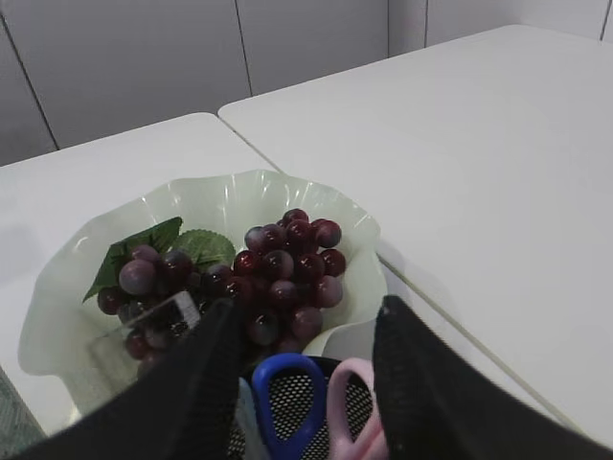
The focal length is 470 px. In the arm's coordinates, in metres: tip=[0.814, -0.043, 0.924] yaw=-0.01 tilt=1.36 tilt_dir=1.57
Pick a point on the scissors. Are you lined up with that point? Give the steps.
Scissors: pixel (316, 402)
Spot straight below the gripper: (308, 437)
Error right in the image ~ 0.003 m
Error up in the image ~ 0.010 m
Image right, in the arm's axes = (cos(yaw), sin(yaw)) = (cos(-0.01), sin(-0.01)) = (1.000, -0.010)
Image up, in the arm's axes = (-sin(yaw), cos(yaw)) = (0.010, 1.000)
Move = error right * image right + error up * image up = 0.003 * (1.000, -0.010) + 0.010 * (0.010, 1.000) = (0.003, 0.010) m
Goal = tip + move = (0.814, -0.043) + (0.003, 0.010) = (0.817, -0.033) m
Length of the move = sqrt(0.003**2 + 0.010**2) = 0.010 m
Lined up (within 0.02 m)? 0.010 < 0.02, so yes
